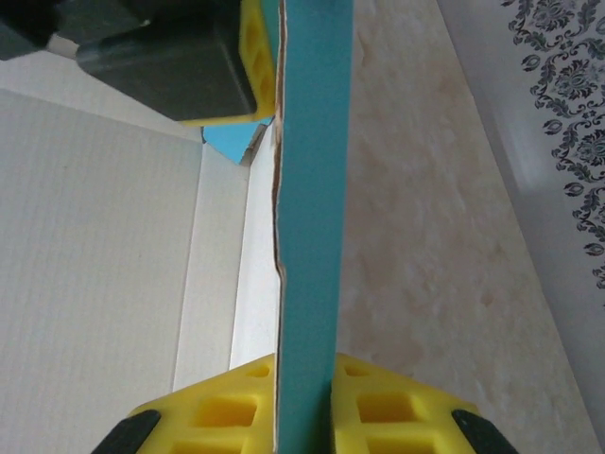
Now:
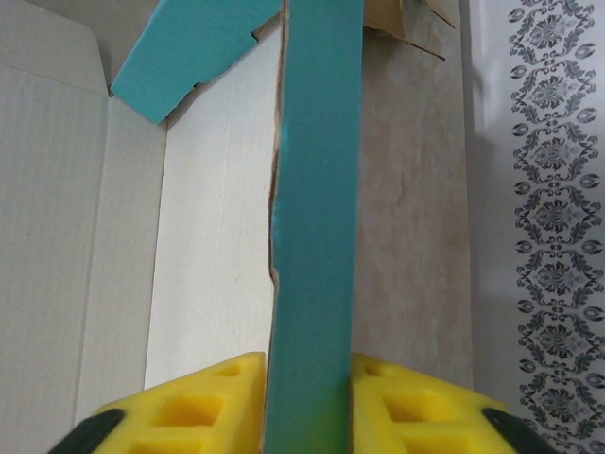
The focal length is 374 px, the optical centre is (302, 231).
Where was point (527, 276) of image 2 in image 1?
[544, 93]
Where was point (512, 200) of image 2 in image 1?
[502, 17]
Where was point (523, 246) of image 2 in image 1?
[529, 62]
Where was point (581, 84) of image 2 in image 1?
out of view
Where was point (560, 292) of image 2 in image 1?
[586, 94]
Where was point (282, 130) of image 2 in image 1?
moved
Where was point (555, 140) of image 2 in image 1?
out of view
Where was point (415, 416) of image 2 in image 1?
on the gripper
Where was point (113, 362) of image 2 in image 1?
[108, 297]
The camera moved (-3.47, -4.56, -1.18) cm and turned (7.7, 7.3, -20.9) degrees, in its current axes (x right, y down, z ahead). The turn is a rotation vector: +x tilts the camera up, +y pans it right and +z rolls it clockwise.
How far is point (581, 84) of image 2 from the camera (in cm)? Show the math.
Match in image 1: out of view, so can't triangulate
Depth ≈ 33.8 cm
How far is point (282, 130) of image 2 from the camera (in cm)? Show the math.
Match in image 1: it moved, so can't triangulate
Depth ≈ 7.2 cm
